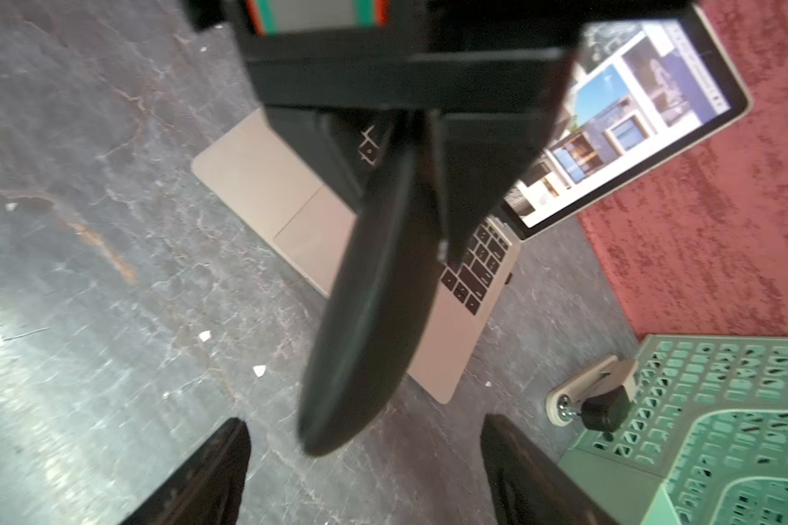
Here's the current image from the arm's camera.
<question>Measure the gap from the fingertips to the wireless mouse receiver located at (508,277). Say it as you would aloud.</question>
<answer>thirty-two centimetres</answer>
